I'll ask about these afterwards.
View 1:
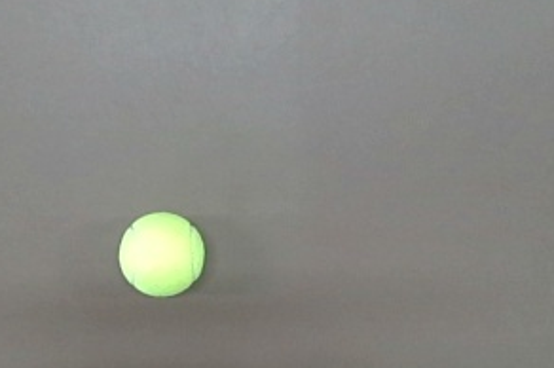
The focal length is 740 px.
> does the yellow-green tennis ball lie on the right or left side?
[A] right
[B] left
[B] left
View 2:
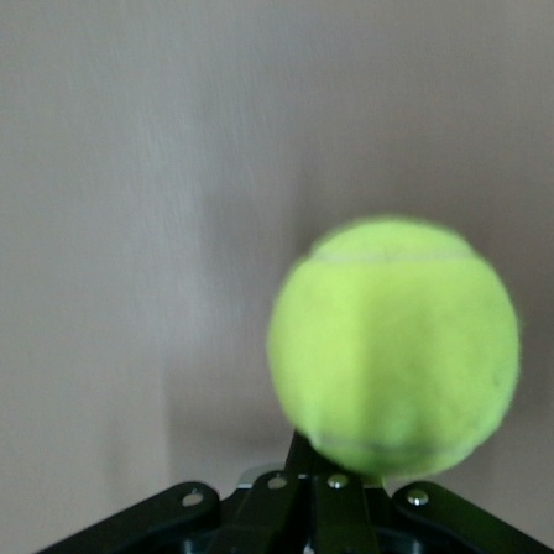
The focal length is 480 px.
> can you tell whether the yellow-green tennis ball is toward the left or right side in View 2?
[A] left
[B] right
[B] right
